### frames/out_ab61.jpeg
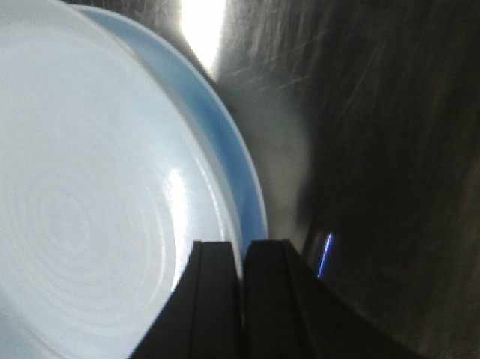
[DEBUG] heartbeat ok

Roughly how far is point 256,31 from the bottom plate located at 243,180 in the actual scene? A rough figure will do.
Around 61 millimeters, point to point.
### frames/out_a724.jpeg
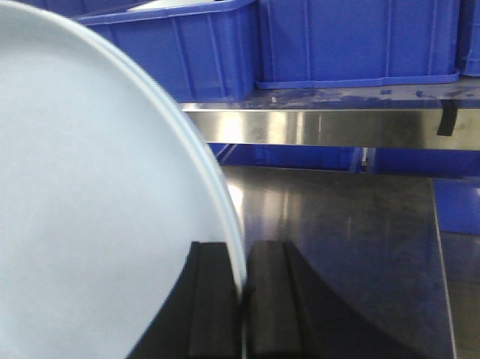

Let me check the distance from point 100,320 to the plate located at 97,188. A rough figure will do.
About 63 millimeters, straight-line.
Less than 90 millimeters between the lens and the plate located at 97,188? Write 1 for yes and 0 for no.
0
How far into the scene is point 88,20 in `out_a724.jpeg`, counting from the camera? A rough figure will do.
Looks like 672 millimeters.
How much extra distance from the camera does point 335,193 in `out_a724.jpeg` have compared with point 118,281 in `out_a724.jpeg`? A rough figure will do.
Something like 359 millimeters.
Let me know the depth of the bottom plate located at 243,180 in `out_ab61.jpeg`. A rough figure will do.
About 153 millimeters from the camera.
